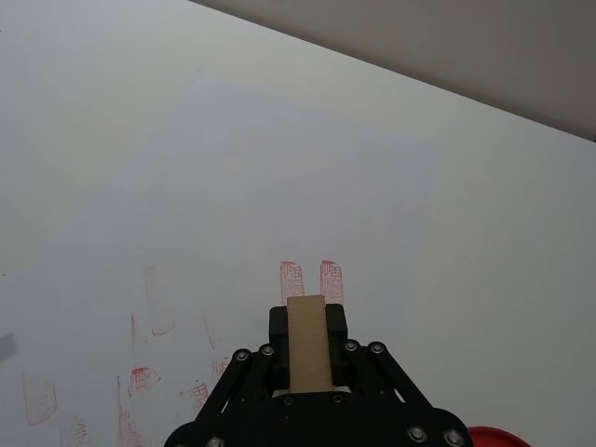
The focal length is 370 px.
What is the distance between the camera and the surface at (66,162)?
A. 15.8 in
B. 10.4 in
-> B
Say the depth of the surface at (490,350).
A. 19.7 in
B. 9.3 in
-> B
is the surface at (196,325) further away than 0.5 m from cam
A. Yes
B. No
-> B
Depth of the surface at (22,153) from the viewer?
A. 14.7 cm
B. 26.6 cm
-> B
